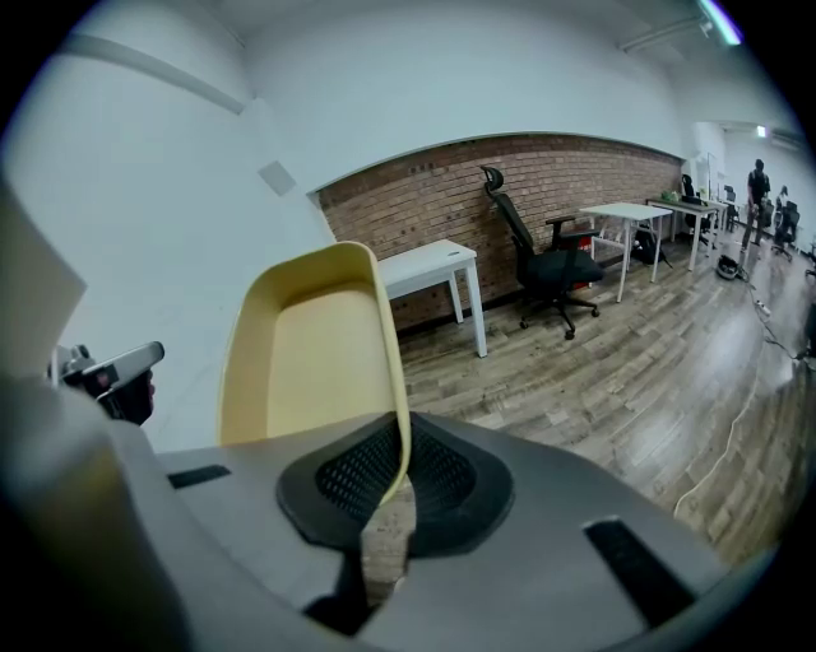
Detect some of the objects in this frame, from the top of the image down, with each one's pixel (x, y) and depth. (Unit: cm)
1. white desk: [435, 262], 98.0 cm
2. black office chair: [548, 278], 108.2 cm

